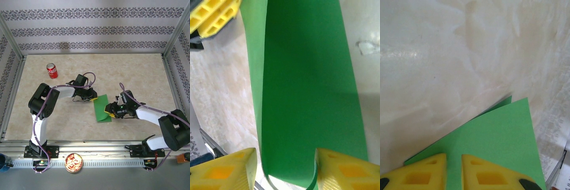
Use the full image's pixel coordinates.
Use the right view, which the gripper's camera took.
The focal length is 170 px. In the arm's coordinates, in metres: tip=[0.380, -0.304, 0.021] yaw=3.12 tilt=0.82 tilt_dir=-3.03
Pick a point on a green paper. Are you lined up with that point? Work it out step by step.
Green paper: pixel (496, 137)
Spot straight below the gripper: (449, 159)
Gap right in the image ≈ 0.044 m
Gap up in the image ≈ -0.004 m
Image right, in the arm's axes = (cos(yaw), sin(yaw)) = (cos(3.12), sin(3.12)) = (-1.000, 0.022)
Image up, in the arm's axes = (-sin(yaw), cos(yaw)) = (-0.022, -1.000)
Move = gap right · image right + gap up · image up = 0.044 · (-1.000, 0.022) + (-0.004) · (-0.022, -1.000) = (-0.044, 0.005) m
New position = tip + move = (0.380, -0.304) + (-0.044, 0.005) = (0.336, -0.299) m
Length of the move = √((-0.044)² + 0.005²) = 0.044 m
Lined up (within 0.02 m)? 0.044 ≥ 0.02, so no
